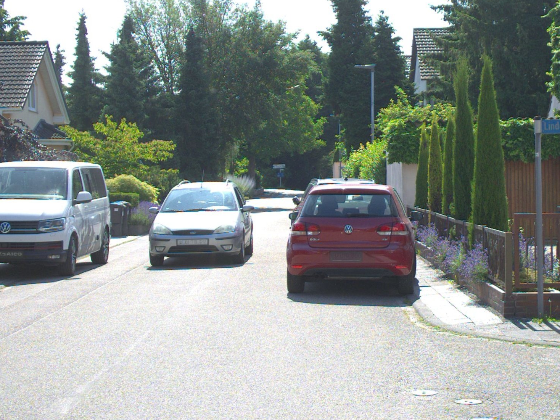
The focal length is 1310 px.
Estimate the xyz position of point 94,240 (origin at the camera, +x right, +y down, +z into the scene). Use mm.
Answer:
(-3239, 528, 22935)

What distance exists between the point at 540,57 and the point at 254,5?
18698 mm

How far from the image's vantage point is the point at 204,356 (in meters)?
11.5

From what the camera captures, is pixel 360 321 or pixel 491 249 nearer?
pixel 360 321

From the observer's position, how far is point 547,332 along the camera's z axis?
13.2 meters

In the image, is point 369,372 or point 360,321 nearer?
point 369,372

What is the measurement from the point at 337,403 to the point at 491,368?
2113 mm

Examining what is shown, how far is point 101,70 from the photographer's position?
198 ft

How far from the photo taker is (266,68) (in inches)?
2604

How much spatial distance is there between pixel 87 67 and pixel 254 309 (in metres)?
46.5

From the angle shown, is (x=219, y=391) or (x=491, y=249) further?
(x=491, y=249)

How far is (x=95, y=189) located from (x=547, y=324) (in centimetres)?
1140

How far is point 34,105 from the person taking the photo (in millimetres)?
43940

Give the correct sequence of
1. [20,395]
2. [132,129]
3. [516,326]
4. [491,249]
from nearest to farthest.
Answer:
[20,395] → [516,326] → [491,249] → [132,129]

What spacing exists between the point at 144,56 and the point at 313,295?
4360 centimetres

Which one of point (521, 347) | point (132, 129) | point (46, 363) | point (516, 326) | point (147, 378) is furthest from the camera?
point (132, 129)

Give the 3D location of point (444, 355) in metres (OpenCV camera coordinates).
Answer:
(1.47, 1.29, 11.68)

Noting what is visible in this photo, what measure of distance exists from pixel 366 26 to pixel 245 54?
7.53 m

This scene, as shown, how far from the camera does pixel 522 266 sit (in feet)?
46.6

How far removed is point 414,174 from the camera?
29286 mm

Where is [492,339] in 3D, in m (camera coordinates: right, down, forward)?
(2.13, 1.29, 13.06)

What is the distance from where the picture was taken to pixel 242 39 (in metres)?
65.2

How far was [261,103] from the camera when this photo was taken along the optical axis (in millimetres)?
68327
